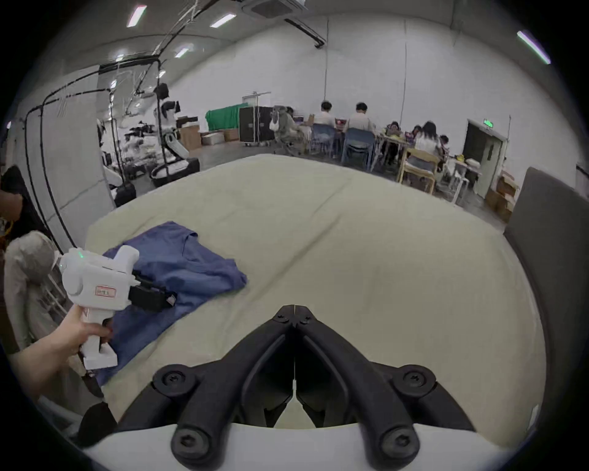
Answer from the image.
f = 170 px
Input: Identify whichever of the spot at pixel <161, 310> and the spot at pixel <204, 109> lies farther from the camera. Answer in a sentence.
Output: Checking the spot at pixel <161, 310> against the spot at pixel <204, 109>, the farther from the camera turns out to be the spot at pixel <204, 109>.
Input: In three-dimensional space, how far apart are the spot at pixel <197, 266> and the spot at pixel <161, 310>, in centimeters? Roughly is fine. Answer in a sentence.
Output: Taking depth into account, the spot at pixel <197, 266> and the spot at pixel <161, 310> are 13 cm apart.
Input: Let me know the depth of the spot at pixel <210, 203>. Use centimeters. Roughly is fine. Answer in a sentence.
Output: The spot at pixel <210, 203> has a depth from the camera of 62 cm.
